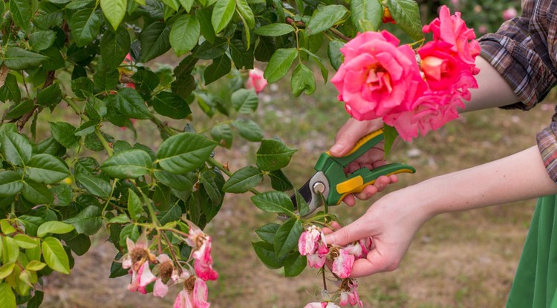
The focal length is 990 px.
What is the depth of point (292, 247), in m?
1.331
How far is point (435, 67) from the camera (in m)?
1.167
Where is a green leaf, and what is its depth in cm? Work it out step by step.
Location: (184, 152)
Edge pixels: (157, 160), (216, 143)
Size in the image = √((216 − 157)² + (160 − 143)²) = 61 px
Actual size ≈ 7.6 cm
Depth = focal length × actual size / size in the image = 990 × 7.6 / 61 = 123.3 cm
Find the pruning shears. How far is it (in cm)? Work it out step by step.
Location: (341, 181)
Edge pixels: (292, 200), (403, 163)
Size in the image = √((403 − 292)² + (200 − 163)²) = 117 px
Actual size ≈ 17.7 cm
Depth = focal length × actual size / size in the image = 990 × 17.7 / 117 = 149.8 cm
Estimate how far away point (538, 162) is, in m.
1.358
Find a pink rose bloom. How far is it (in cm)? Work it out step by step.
Location: (377, 76)
Edge pixels: (353, 116), (398, 40)
Size in the image = √((398 − 353)² + (116 − 40)²) = 88 px
Actual size ≈ 10.3 cm
Depth = focal length × actual size / size in the image = 990 × 10.3 / 88 = 115.9 cm
